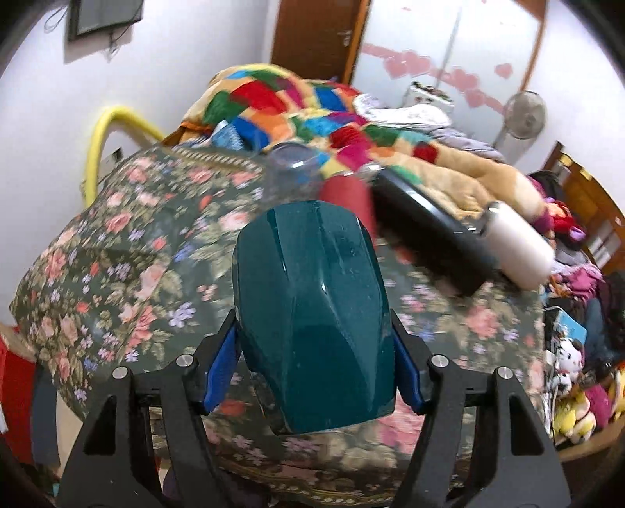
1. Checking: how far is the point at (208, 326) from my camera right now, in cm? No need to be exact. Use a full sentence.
The point at (208, 326) appears at a camera distance of 20 cm.
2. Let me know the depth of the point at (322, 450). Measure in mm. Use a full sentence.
From where the picture was taken, the point at (322, 450) is about 144 mm away.
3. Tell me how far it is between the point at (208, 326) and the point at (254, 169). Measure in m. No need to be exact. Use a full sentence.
The distance of the point at (208, 326) from the point at (254, 169) is about 0.36 m.
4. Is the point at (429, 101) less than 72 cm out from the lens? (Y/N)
N.
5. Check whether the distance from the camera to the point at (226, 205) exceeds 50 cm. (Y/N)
N.
